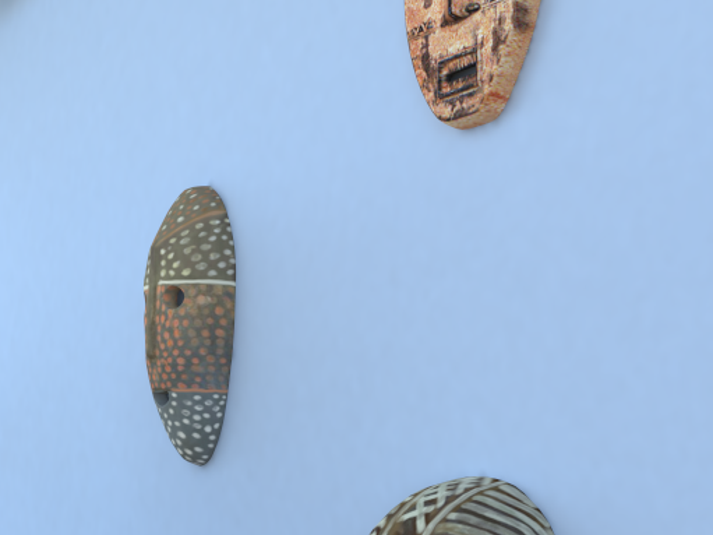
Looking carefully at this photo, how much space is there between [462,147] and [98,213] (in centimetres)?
122

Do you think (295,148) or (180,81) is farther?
(180,81)

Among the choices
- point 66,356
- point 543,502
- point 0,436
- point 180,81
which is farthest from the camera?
point 0,436

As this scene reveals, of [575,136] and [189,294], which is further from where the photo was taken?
[189,294]

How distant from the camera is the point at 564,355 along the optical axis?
1.62 metres

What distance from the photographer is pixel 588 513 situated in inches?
61.8

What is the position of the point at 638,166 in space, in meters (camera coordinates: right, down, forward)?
(0.34, -0.12, 1.56)

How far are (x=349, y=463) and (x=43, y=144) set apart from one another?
148 cm

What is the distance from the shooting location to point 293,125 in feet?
7.12

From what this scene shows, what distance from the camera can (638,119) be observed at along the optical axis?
5.12ft

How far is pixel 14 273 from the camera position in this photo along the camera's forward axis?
10.4 feet

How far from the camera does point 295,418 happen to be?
2101 mm

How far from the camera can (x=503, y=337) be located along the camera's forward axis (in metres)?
1.72

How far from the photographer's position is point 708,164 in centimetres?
147

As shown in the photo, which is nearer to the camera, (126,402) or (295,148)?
(295,148)

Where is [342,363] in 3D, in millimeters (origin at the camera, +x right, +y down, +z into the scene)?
(-23, 156, 2004)

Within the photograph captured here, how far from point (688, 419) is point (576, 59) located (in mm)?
491

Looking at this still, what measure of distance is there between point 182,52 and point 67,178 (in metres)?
0.59

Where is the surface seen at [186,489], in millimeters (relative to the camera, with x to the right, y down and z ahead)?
(-332, 434, 2381)

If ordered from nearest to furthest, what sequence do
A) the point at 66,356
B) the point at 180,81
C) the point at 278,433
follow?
1. the point at 278,433
2. the point at 180,81
3. the point at 66,356

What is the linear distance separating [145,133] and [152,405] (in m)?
0.58

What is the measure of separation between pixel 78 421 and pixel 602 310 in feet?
5.16

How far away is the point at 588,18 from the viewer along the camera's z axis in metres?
1.64
